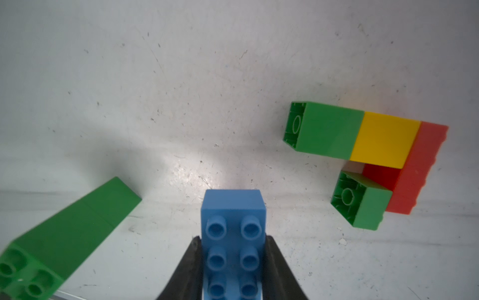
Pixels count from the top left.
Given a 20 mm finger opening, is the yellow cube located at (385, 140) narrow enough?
no
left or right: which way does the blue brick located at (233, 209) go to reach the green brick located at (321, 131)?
right
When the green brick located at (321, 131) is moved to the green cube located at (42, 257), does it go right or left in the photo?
left
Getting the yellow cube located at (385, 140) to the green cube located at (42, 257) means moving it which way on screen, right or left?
left
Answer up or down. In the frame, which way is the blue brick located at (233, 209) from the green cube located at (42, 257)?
up
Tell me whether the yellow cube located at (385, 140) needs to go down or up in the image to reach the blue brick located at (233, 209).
down
